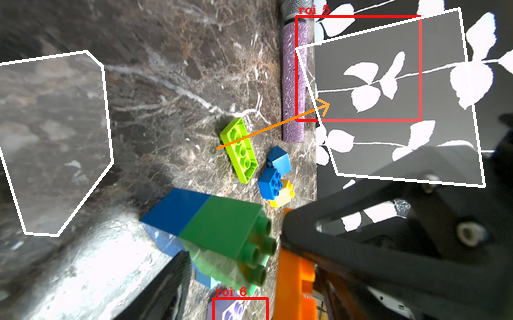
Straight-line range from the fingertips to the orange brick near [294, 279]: 1.2 inches.
